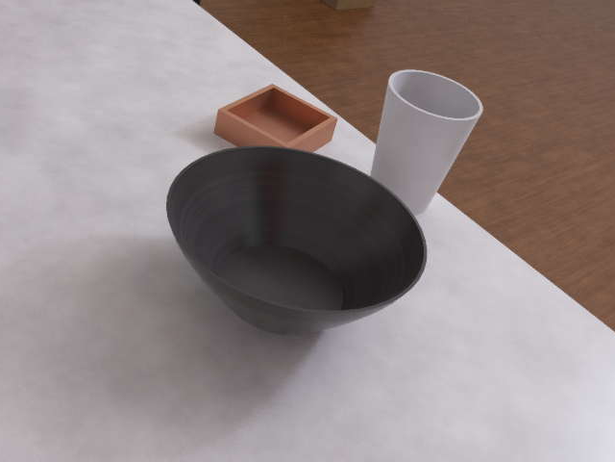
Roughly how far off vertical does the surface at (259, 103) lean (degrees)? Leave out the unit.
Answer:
1
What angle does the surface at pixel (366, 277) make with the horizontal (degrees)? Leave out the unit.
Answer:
52
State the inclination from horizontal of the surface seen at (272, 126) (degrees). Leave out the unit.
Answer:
0
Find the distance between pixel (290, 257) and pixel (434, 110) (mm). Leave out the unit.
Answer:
202
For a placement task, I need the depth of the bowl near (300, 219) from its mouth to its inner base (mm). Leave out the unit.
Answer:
60
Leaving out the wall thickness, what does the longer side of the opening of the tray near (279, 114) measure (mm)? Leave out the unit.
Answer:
75
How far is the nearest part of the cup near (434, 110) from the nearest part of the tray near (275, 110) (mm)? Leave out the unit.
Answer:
58
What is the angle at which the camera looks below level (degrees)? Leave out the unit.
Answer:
36
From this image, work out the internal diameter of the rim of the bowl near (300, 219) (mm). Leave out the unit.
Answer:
170
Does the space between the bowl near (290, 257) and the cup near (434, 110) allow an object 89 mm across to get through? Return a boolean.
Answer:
False
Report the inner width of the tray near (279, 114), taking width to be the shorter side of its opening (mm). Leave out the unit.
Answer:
66
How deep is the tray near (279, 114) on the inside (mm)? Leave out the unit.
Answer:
19
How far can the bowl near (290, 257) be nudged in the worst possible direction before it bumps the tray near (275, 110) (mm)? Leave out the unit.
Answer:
81
